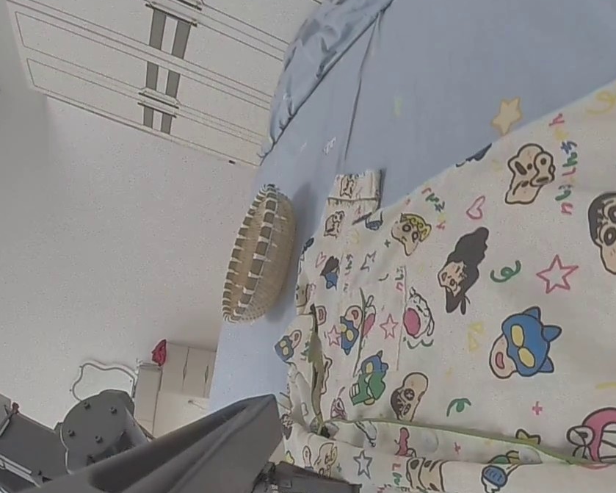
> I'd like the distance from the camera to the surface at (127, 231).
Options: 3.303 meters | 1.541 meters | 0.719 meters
3.303 meters
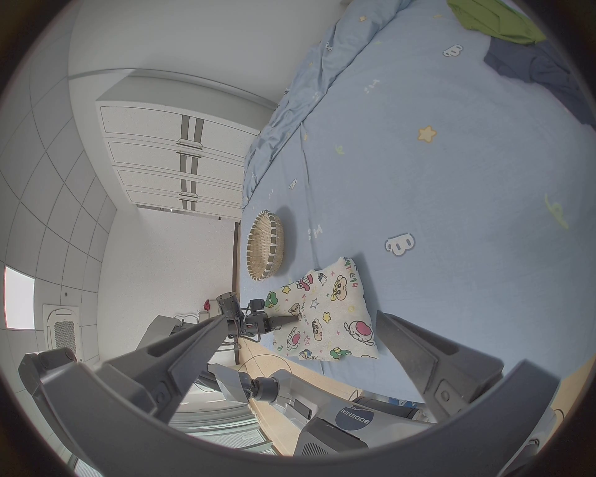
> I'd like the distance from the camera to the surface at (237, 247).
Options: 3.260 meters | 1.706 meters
3.260 meters
